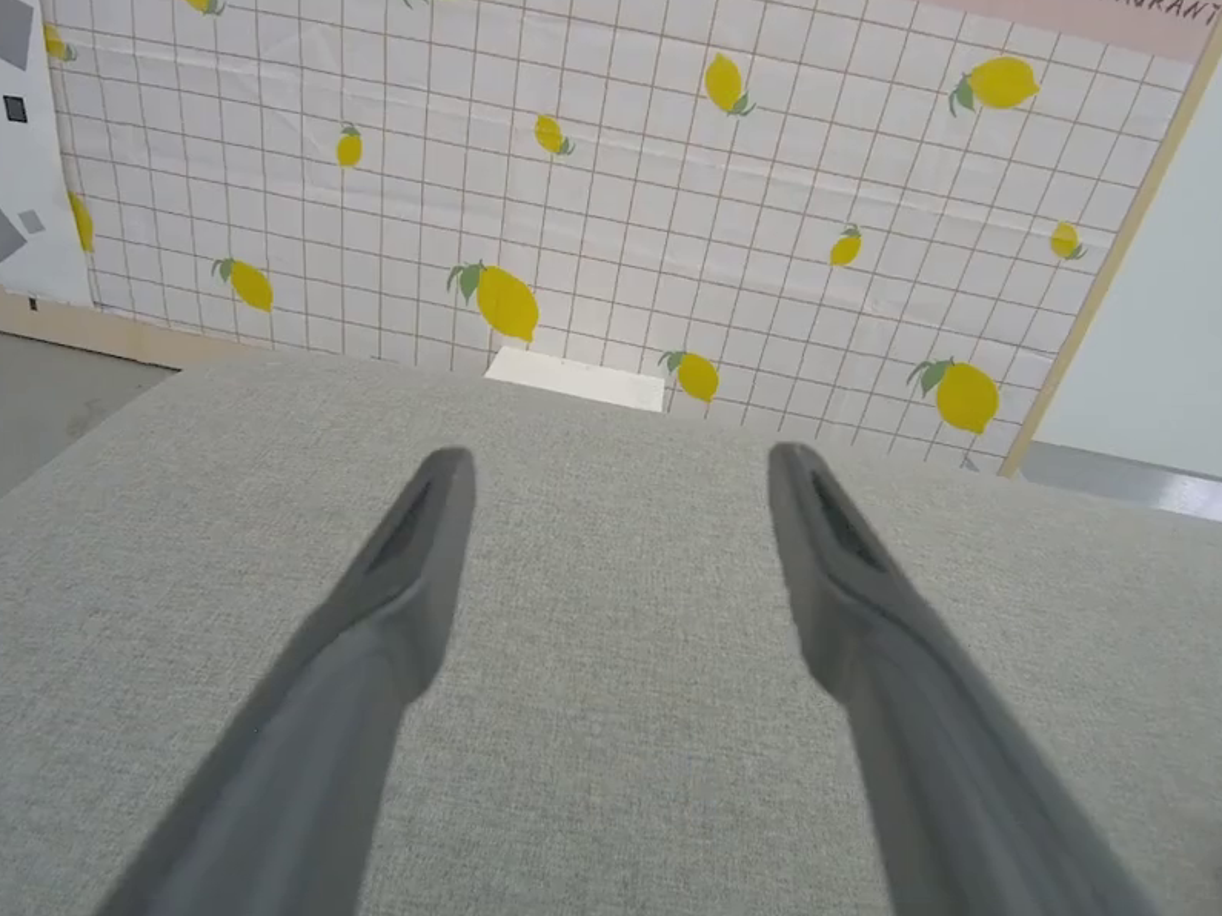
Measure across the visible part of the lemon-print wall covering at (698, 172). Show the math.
Physical span ≈ 124.7 cm
Opposite edges: (57, 59), (1108, 245)
Apparent span = √((1108 - 57)² + (245 - 59)²) = 1067 px
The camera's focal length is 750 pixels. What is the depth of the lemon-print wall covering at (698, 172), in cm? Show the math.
Distance = focal length × physical span / apparent span = 750 × 124.7 / 1067 = 87.7 cm
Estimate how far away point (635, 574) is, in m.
0.322
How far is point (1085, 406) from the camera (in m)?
1.129
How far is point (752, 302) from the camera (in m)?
0.925
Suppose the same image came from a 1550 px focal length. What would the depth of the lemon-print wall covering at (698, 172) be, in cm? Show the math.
Distance = focal length × physical span / apparent span = 1550 × 124.7 / 1067 = 181.1 cm
